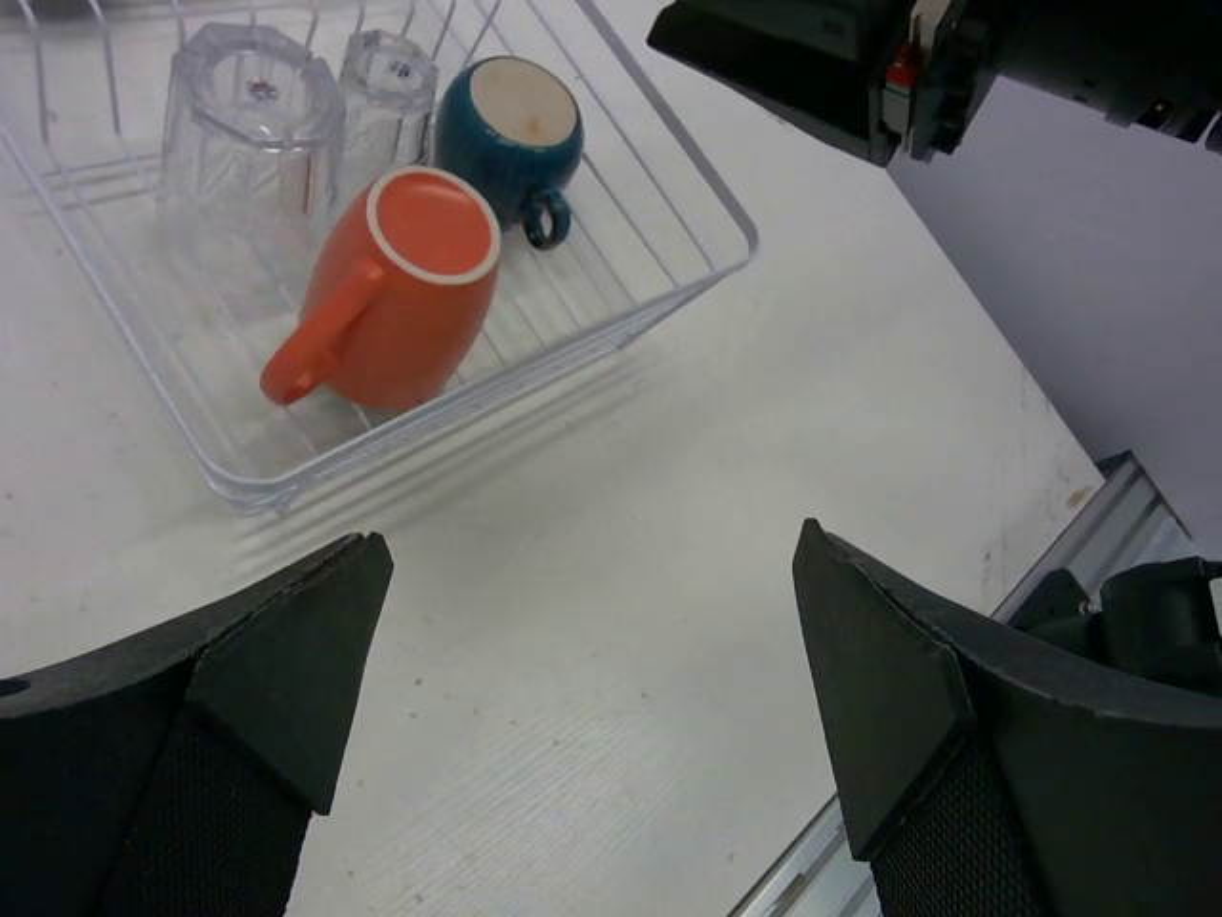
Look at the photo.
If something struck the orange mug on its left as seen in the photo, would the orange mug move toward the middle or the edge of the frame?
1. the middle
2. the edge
1. the middle
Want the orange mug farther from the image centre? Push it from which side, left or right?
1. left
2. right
2. right
